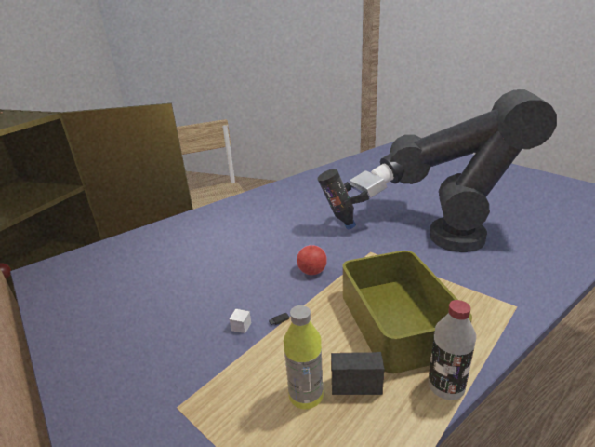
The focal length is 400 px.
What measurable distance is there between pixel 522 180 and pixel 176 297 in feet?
3.968

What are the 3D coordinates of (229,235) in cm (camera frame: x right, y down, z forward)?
(-20.0, 3.4, 117.2)

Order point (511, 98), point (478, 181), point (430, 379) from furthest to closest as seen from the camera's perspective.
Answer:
point (478, 181)
point (511, 98)
point (430, 379)

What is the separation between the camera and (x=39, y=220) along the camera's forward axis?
146.5 cm

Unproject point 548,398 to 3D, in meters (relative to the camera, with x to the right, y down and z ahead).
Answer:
(0.985, 0.685, 1.570)

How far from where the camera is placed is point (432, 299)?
2.703ft

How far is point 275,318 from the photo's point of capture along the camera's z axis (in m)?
0.831

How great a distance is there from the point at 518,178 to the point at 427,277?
0.820 meters

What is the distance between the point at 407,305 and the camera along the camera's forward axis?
852 mm

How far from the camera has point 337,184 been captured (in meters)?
1.051

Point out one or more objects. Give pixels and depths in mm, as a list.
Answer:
- bottle (452, 352): 603 mm
- cube (240, 320): 800 mm
- bin (396, 306): 851 mm

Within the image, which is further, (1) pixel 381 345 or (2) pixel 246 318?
(2) pixel 246 318

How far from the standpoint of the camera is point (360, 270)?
2.910 ft

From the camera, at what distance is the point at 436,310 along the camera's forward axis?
0.816 metres

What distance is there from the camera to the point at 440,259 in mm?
1003

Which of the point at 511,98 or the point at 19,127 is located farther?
the point at 19,127

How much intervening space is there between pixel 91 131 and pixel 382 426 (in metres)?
1.133

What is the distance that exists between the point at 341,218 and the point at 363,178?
0.129 meters
